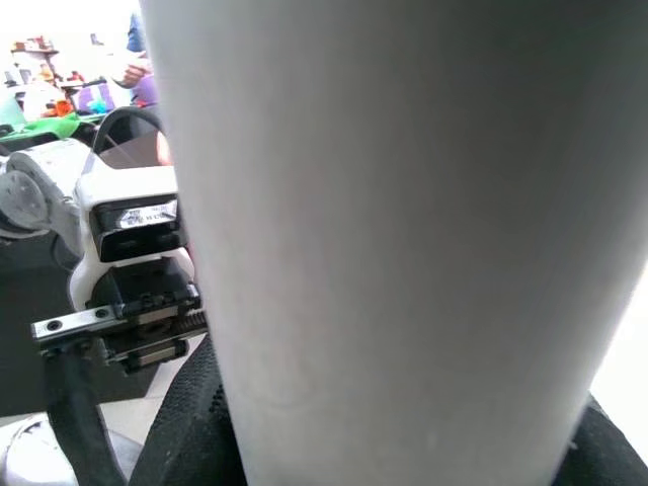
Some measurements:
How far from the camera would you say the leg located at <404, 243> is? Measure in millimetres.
45 millimetres
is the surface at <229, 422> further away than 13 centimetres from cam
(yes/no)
no
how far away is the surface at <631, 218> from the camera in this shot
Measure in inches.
1.6 inches
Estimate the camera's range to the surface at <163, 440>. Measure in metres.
0.061 metres
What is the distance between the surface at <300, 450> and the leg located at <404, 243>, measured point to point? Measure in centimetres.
3.7 centimetres
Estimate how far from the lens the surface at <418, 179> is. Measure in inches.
1.6 inches
